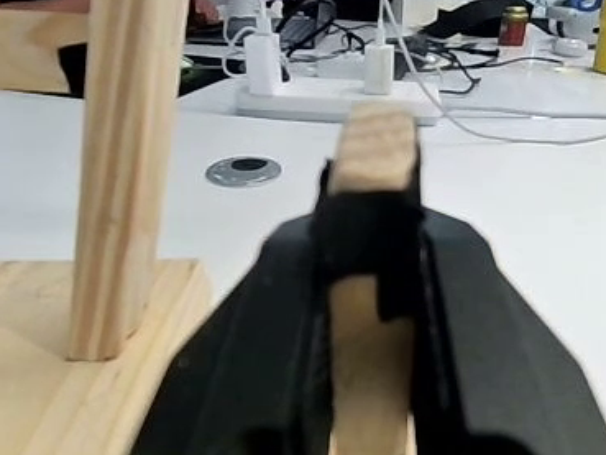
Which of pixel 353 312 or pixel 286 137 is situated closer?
pixel 353 312

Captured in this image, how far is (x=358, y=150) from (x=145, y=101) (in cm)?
9.6

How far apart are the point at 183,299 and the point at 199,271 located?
2.2 centimetres

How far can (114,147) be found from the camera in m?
0.16

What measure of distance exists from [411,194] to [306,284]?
0.02m

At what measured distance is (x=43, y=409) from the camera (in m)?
0.17

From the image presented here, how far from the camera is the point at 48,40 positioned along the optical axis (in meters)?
0.17

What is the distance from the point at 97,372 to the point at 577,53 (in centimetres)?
87.6

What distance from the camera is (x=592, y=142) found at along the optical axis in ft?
1.39

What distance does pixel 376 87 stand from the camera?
527 millimetres

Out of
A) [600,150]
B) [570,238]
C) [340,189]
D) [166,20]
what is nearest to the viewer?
[340,189]

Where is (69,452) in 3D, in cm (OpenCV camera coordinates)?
(-6.5, 6.3, 15.2)

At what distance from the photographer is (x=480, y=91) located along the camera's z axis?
0.58 meters

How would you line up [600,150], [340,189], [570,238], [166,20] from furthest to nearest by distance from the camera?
[600,150], [570,238], [166,20], [340,189]

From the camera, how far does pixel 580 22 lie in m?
0.89

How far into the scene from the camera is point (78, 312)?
179 millimetres

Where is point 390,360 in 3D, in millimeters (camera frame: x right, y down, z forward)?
(14, 21, 80)

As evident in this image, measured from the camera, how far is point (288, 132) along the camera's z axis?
1.489 feet

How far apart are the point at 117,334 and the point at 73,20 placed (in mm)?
106

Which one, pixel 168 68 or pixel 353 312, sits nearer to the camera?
pixel 353 312

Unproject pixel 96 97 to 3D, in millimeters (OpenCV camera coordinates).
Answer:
(-61, -39, 154)

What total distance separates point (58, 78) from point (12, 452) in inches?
4.49
